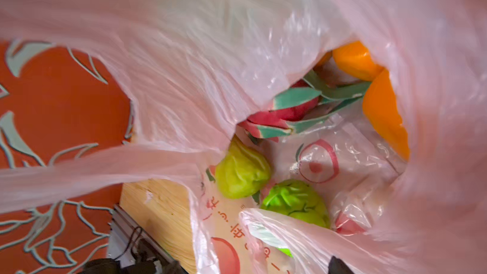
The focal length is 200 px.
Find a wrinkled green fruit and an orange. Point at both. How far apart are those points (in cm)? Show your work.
Wrinkled green fruit: pixel (244, 170), depth ~ 23.3 cm
Orange: pixel (380, 106), depth ~ 14.7 cm
Difference across the image ~ 11.6 cm
Depth difference = 23.3 - 14.7 = 8.6 cm
Distance = sqrt(difference across the image**2 + depth difference**2) = sqrt(11.6**2 + 8.6**2) = 14.4 cm
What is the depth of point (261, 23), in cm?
9.7
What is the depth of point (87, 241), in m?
0.579
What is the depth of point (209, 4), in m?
0.090
